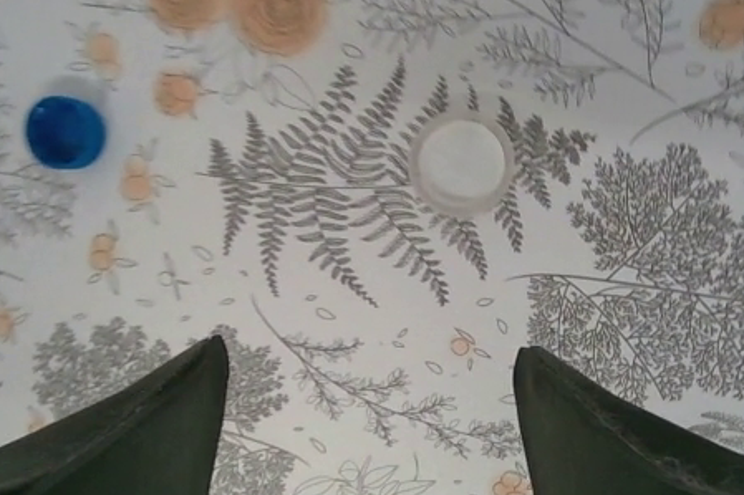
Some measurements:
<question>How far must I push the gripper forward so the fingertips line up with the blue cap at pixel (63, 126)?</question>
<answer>about 145 mm</answer>
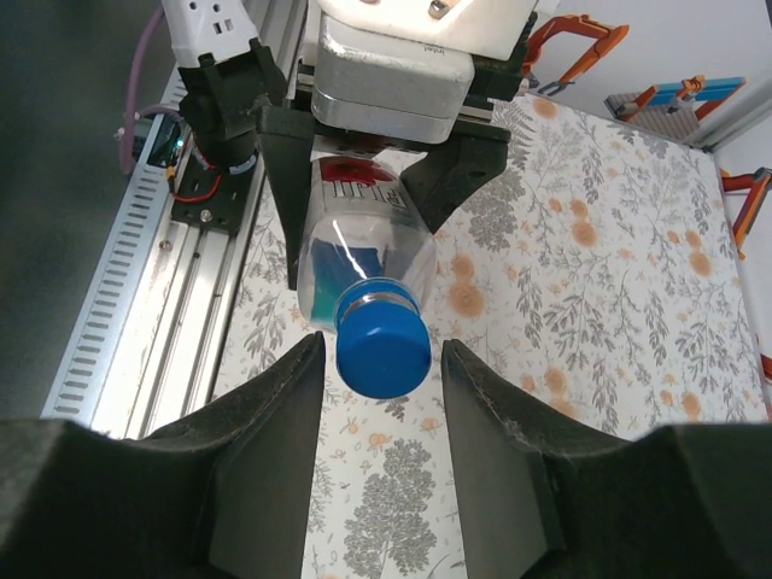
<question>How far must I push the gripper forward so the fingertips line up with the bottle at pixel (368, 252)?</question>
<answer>about 46 mm</answer>
